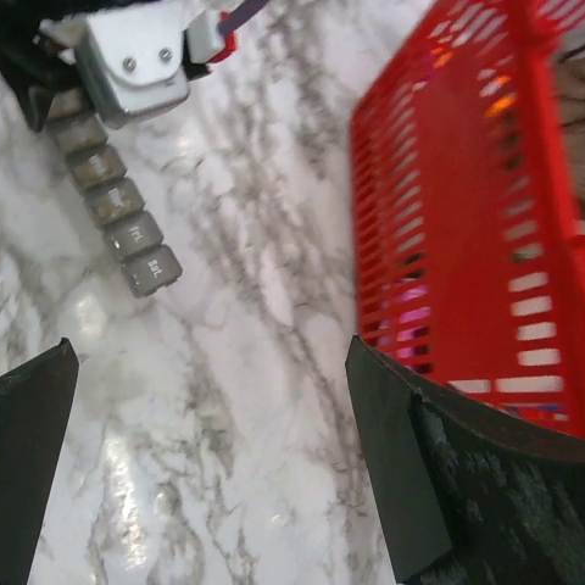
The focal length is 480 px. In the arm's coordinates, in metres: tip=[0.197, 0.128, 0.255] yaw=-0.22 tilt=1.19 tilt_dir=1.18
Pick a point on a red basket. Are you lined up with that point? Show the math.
Red basket: pixel (475, 268)
Spot straight below the gripper: (95, 405)
Gap right in the image: about 0.226 m
Gap up in the image: about 0.084 m
Image right, in the arm's axes = (cos(yaw), sin(yaw)) = (cos(-0.22), sin(-0.22)) = (0.976, -0.218)
Image up, in the arm's axes = (-sin(yaw), cos(yaw)) = (0.218, 0.976)
Move = gap right * image right + gap up * image up = 0.226 * (0.976, -0.218) + 0.084 * (0.218, 0.976) = (0.239, 0.033) m
Target = tip + move = (0.197, 0.128) + (0.239, 0.033) = (0.436, 0.161) m
Length of the move = sqrt(0.239^2 + 0.033^2) = 0.241 m
Lined up (within 0.02 m)? 0.241 >= 0.02, so no
